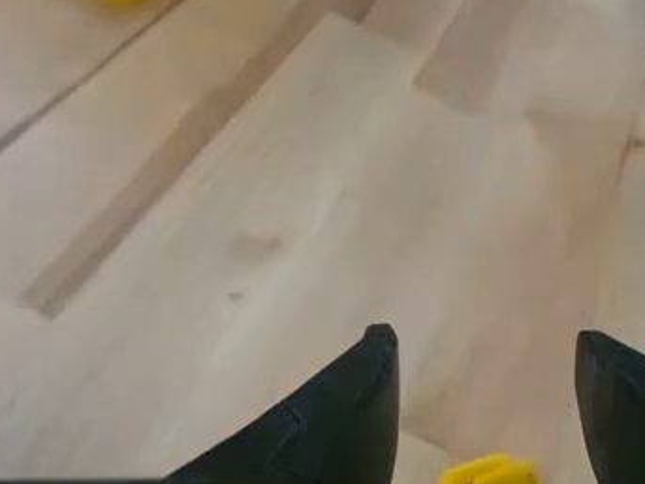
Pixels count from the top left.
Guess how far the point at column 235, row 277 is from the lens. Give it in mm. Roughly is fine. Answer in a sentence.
The point at column 235, row 277 is at a depth of 189 mm.

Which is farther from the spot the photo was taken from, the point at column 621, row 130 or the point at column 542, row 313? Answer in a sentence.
When the point at column 621, row 130 and the point at column 542, row 313 are compared by camera distance, the farther is the point at column 621, row 130.

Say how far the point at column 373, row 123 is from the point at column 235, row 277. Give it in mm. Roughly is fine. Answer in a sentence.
The straight-line distance between the point at column 373, row 123 and the point at column 235, row 277 is 85 mm.

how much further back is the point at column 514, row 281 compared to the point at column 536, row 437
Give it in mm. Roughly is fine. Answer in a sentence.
The camera's distance to the point at column 514, row 281 is greater than its distance to the point at column 536, row 437 by 30 mm.

